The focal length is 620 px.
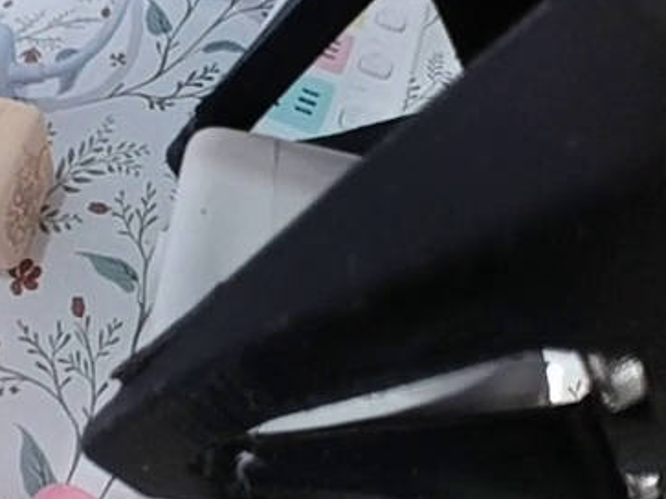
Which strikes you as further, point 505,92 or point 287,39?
point 287,39

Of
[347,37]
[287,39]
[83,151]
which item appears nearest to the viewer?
[287,39]

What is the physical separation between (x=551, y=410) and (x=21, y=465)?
228mm

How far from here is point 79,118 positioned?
29.9 cm

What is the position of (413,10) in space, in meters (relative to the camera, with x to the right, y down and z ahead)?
(0.053, -0.162, 0.399)

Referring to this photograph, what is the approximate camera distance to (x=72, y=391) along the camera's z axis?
0.244 m

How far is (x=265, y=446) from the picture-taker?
72mm

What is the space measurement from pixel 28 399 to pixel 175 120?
0.514 feet

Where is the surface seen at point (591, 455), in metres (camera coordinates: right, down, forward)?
(0.029, 0.024, 0.065)

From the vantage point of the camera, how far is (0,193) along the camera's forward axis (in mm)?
216

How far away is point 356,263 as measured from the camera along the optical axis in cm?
4.1

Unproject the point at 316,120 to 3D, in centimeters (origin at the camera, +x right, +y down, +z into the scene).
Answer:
(-0.9, -7.0, 33.5)

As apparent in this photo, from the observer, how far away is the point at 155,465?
7.0cm

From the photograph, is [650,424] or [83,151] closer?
[650,424]

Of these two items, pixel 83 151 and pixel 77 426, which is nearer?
pixel 77 426

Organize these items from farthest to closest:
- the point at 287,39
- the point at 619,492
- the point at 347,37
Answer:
the point at 347,37 → the point at 287,39 → the point at 619,492

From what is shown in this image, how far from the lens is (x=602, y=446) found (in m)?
0.065

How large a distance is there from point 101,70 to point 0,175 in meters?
0.119

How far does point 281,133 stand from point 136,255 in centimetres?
10.2

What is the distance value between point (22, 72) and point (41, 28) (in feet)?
0.207

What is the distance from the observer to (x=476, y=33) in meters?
0.103

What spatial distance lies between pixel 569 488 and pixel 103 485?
0.216 meters

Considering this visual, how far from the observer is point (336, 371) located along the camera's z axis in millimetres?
47
